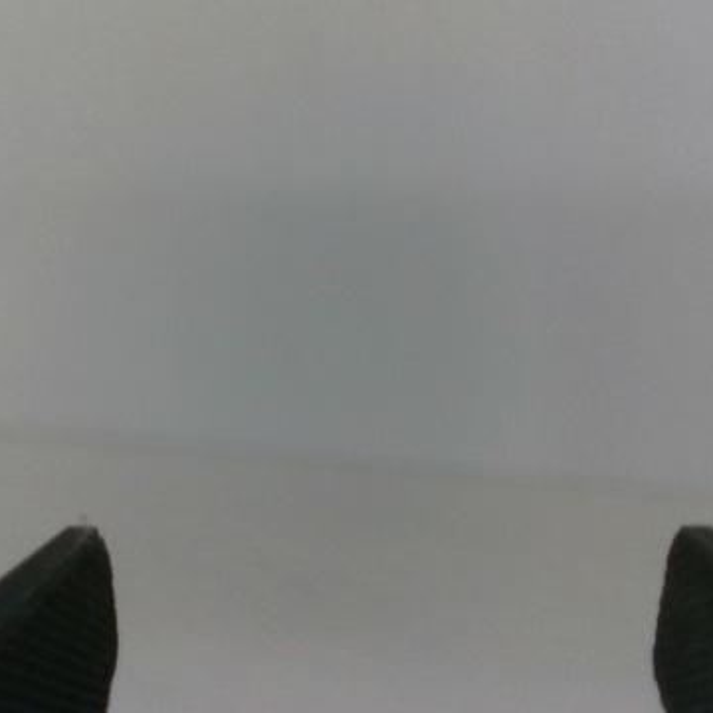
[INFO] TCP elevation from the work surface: 8.0in.
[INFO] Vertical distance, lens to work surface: 10.8in.
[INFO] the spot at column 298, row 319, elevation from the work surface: 4.2in.
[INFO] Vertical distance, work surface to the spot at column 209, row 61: 10.3in.
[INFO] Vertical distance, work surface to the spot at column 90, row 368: 2.4in.
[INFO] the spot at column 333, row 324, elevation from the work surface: 4.1in.
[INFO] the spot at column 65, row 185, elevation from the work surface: 7.4in.
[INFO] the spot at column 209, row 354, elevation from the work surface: 3.1in.
